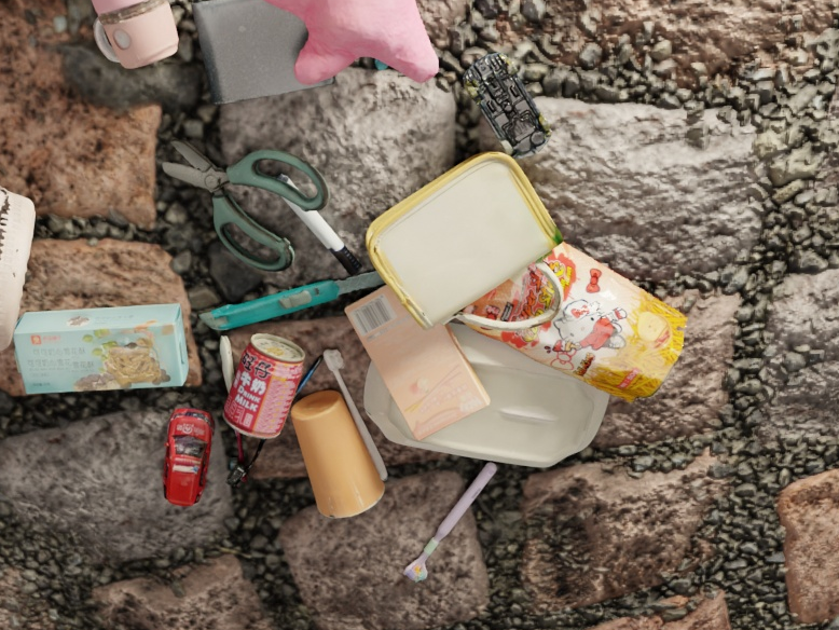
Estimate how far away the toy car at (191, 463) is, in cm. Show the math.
Edges: (193, 408), (181, 506)
Real span ≈ 11.0 cm
Apparent span = √((193 − 181)² + (506 − 408)²) = 99 px
Focal length ≈ 990 px
Distance = focal length × real span / apparent span = 990 × 11.0 / 99 = 110.0 cm
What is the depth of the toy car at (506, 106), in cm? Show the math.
Edges: (478, 58), (537, 151)
Real span ≈ 10.3 cm
Apparent span = √((537 − 478)² + (151 − 58)²) = 110 px
Distance = focal length × real span / apparent span = 990 × 10.3 / 110 = 92.7 cm
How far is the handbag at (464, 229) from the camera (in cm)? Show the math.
Edges: (385, 283), (534, 188)
Real span ≈ 17.2 cm
Apparent span = √((534 − 385)² + (283 − 188)²) = 177 px
Distance = focal length × real span / apparent span = 990 × 17.2 / 177 = 96.2 cm
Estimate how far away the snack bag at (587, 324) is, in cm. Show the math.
Edges: (476, 299), (657, 389)
Real span ≈ 20.6 cm
Apparent span = √((657 − 476)² + (389 − 299)²) = 202 px
Distance = focal length × real span / apparent span = 990 × 20.6 / 202 = 101.0 cm
